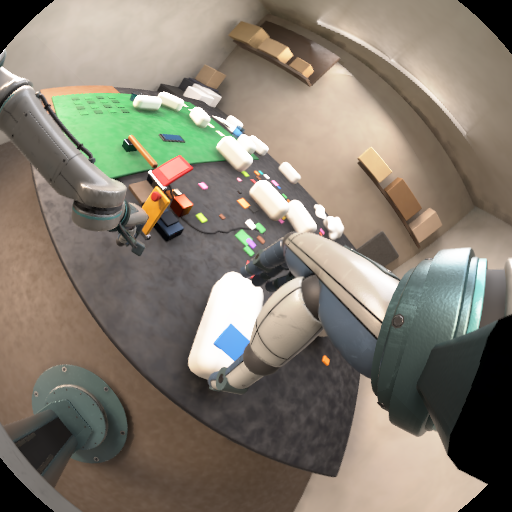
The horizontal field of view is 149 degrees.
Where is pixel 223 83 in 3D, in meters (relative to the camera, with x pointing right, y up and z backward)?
(-0.523, 2.777, -2.272)

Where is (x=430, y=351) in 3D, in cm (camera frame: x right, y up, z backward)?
(3.8, -2.1, -2.7)

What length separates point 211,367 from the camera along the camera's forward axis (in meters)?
0.33

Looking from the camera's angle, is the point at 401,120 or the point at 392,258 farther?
the point at 392,258

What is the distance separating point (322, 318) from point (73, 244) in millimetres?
569

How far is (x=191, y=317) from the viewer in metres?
0.48

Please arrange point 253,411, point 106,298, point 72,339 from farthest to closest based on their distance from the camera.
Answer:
1. point 72,339
2. point 253,411
3. point 106,298

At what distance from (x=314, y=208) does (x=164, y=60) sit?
2728 mm

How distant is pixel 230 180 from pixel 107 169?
0.64 metres

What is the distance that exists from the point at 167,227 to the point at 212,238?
18.5 cm

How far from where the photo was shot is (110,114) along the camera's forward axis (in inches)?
25.80

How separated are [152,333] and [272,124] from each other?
288.7 centimetres

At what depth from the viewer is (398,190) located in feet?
5.85

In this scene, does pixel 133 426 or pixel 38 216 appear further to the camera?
pixel 38 216

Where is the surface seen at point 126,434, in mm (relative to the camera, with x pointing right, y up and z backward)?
(-641, -883, -524)

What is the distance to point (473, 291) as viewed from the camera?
0.99 inches

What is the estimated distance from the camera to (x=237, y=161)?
1.05 meters

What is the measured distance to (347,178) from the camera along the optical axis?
7.521 feet

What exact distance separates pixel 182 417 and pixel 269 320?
3.973 feet

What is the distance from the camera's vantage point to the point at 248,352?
3.79 inches

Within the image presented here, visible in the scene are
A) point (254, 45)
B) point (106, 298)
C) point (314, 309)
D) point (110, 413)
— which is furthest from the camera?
point (254, 45)

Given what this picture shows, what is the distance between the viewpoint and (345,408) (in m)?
0.59

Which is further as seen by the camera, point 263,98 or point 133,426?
point 263,98
